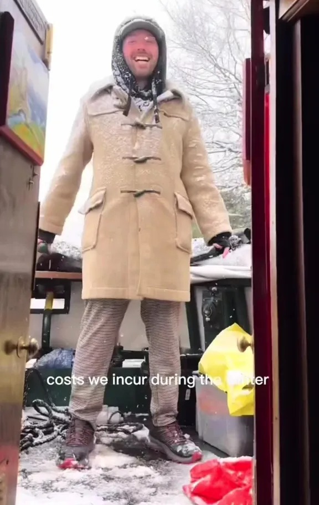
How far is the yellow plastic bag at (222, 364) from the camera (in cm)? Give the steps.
Edges: (235, 323), (236, 416)
True size ≈ 24.1 cm
Size in pixels = √((236 - 235)² + (416 - 323)²) = 93 px
Focal length ≈ 440 px
Depth = focal length × true size / size in pixels = 440 × 24.1 / 93 = 114.0 cm
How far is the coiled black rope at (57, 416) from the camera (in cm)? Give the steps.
Edges: (25, 405), (149, 403)
True size ≈ 34.8 cm
Size in pixels = √((149 - 25)² + (405 - 403)²) = 124 px
Depth = focal length × true size / size in pixels = 440 × 34.8 / 124 = 123.5 cm
